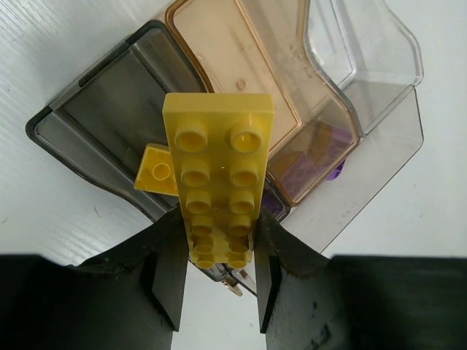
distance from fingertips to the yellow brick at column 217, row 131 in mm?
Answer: 67 mm.
